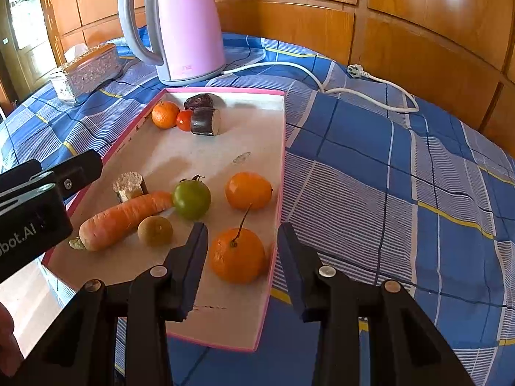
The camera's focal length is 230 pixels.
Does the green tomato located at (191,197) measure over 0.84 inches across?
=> Yes
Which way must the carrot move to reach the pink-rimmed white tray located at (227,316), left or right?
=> Right
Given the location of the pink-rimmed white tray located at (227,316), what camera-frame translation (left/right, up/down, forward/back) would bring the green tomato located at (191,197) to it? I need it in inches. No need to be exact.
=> 1 inch right; 3 inches down; 2 inches back
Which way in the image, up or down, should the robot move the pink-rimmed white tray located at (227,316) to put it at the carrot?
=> Up
